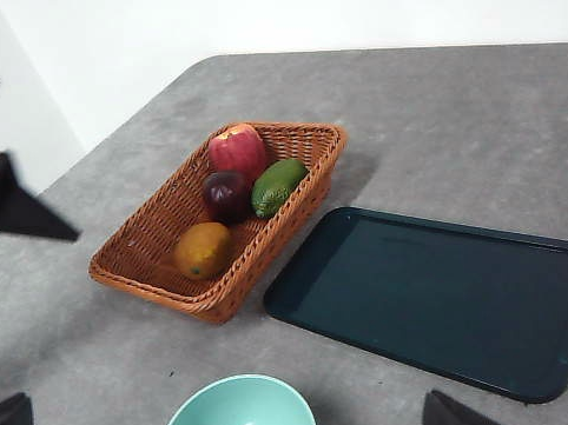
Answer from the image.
Q: closest to cam between the red apple located at (x=237, y=150) and the dark tray?
A: The dark tray
Q: What distance is the green fruit from the camera at?
A: About 57.6 cm
Q: what is distance of the brown wicker basket to the camera
A: About 61.4 cm
Q: The green fruit: how long?
A: About 7.4 cm
